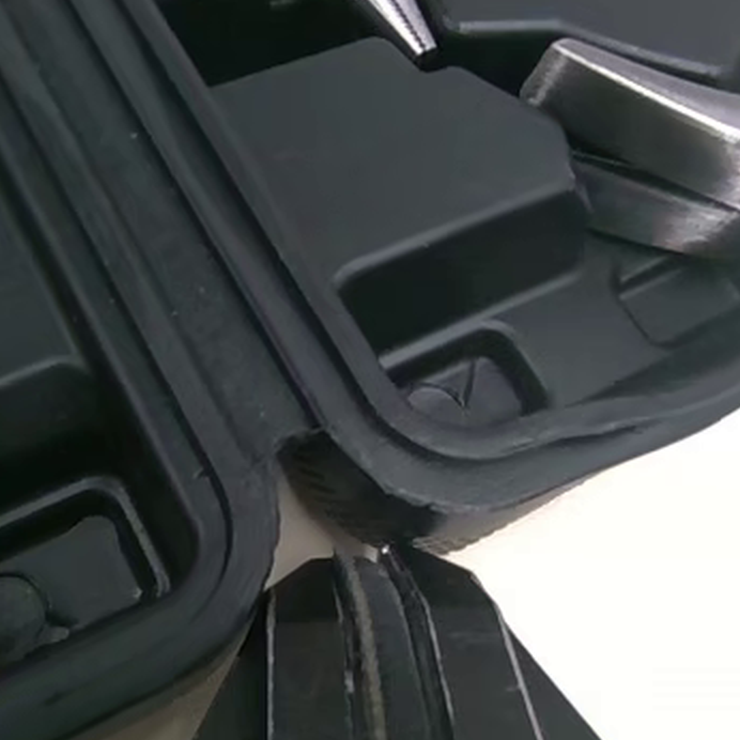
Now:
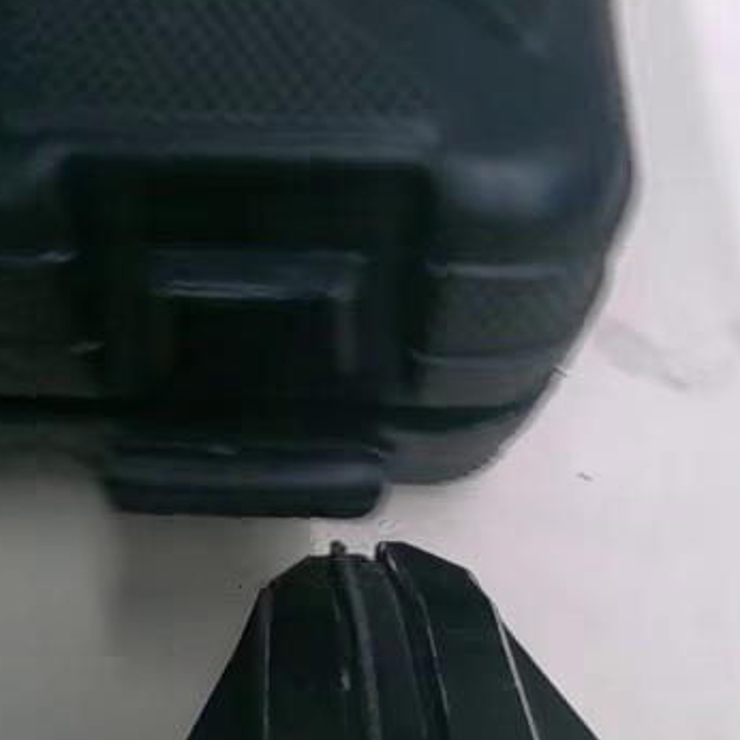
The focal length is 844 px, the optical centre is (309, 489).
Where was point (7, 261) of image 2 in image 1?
moved
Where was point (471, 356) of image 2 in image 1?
moved
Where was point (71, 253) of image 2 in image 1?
moved
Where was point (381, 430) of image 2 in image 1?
moved
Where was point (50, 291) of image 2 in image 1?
moved
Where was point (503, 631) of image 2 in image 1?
on the gripper
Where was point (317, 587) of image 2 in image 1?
on the gripper
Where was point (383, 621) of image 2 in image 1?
on the gripper
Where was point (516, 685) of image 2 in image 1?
on the gripper
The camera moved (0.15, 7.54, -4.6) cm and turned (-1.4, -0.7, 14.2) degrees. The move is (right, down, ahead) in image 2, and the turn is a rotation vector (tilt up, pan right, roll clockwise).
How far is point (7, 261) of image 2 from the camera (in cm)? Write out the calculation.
Match in image 1: it moved, so can't triangulate
Depth ≈ 6.5 cm
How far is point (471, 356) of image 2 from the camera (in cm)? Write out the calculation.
Match in image 1: it moved, so can't triangulate
Depth ≈ 7.4 cm
